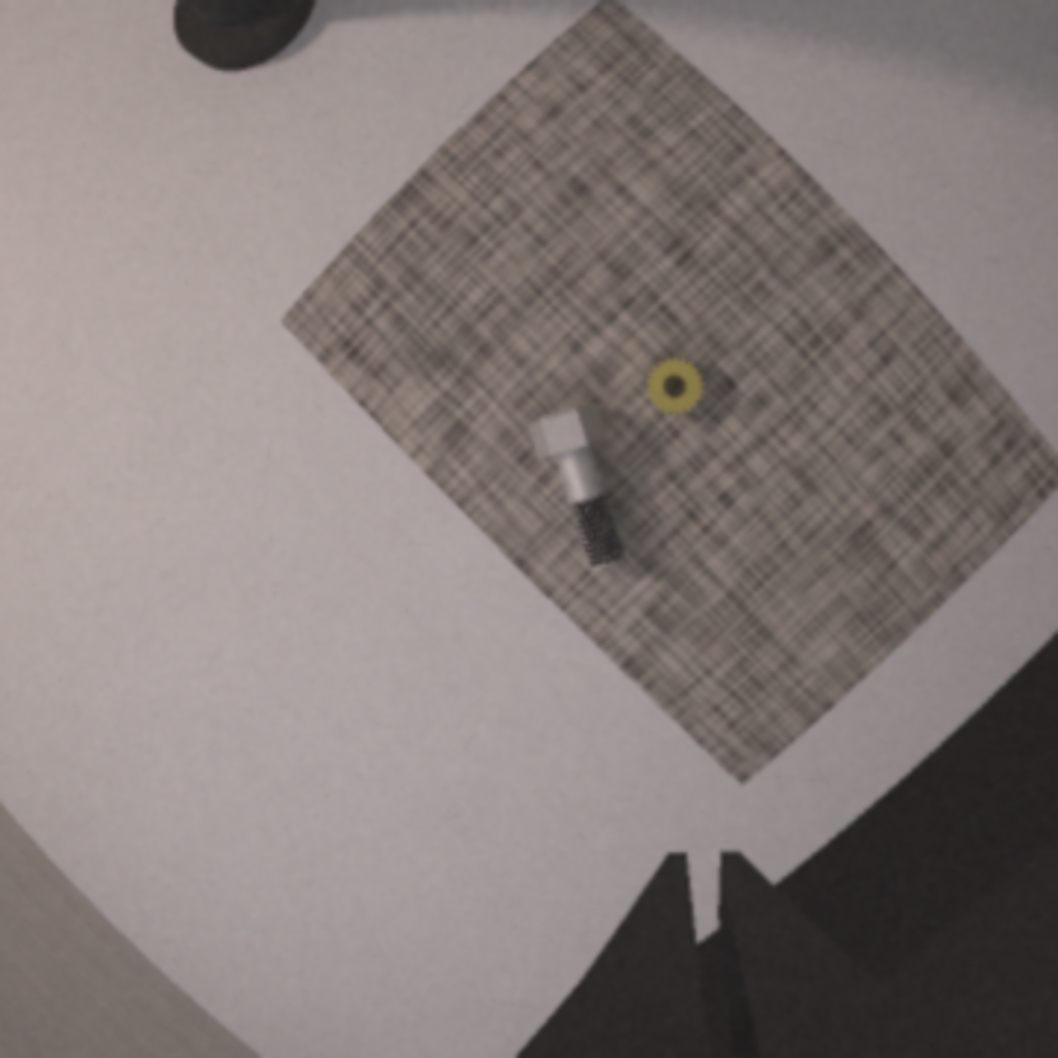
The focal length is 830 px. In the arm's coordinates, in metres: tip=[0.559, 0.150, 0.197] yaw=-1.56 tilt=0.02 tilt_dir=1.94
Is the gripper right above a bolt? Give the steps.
Bolt: pixel (580, 477)
Spot straight below the gripper: (677, 568)
Gap right in the image: about -0.046 m
Gap up in the image: about 0.051 m
Image right, in the arm's axes = (cos(yaw), sin(yaw)) = (cos(-1.56), sin(-1.56)) = (0.011, -1.000)
Image up, in the arm's axes = (-sin(yaw), cos(yaw)) = (1.000, 0.011)
Move = gap right * image right + gap up * image up = -0.046 * (0.011, -1.000) + 0.051 * (1.000, 0.011) = (0.050, 0.047) m
Target = tip + move = (0.559, 0.150) + (0.050, 0.047) = (0.609, 0.197) m
Length of the move = sqrt(0.050^2 + 0.047^2) = 0.069 m
Lined up (within 0.02 m)? 0.069 >= 0.02, so no
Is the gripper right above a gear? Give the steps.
Gear: pixel (689, 386)
Spot straight below the gripper: (677, 568)
Gap right in the image: about 0.006 m
Gap up in the image: about 0.094 m
Image right, in the arm's axes = (cos(yaw), sin(yaw)) = (cos(-1.56), sin(-1.56)) = (0.011, -1.000)
Image up, in the arm's axes = (-sin(yaw), cos(yaw)) = (1.000, 0.011)
Move = gap right * image right + gap up * image up = 0.006 * (0.011, -1.000) + 0.094 * (1.000, 0.011) = (0.094, -0.005) m
Target = tip + move = (0.559, 0.150) + (0.094, -0.005) = (0.653, 0.145) m
Length of the move = sqrt(0.094^2 + (-0.005)^2) = 0.094 m
Lined up (within 0.02 m)? 0.094 >= 0.02, so no
